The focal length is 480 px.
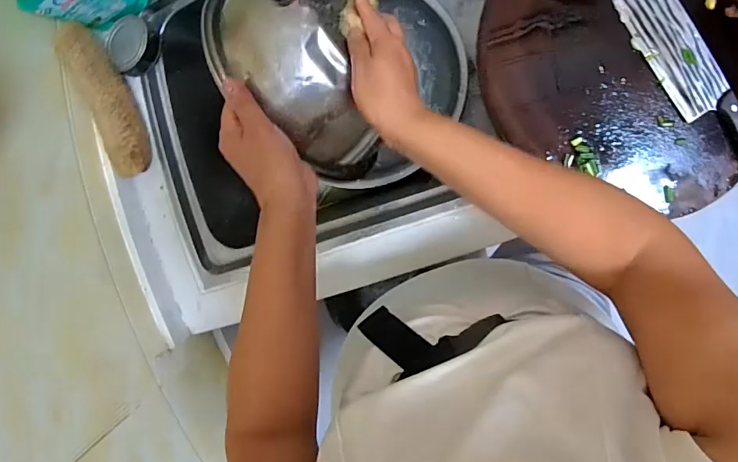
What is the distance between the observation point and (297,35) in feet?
1.318

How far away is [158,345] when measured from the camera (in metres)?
0.620

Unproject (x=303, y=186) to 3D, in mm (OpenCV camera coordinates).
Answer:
(-57, -38, 413)

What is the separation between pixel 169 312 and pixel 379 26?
1.632 ft

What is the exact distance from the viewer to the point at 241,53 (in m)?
0.439

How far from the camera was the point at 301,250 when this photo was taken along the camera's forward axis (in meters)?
0.426

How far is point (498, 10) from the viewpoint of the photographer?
48.4cm

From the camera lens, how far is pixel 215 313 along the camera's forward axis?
673 mm

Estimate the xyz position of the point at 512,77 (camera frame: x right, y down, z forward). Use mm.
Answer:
(156, -171, 496)

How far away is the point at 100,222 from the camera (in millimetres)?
575

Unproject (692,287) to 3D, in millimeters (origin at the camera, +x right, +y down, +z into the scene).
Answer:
(207, 42, 260)

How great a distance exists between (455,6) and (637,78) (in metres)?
0.340

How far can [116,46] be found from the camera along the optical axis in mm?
573

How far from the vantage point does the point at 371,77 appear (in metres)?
0.387
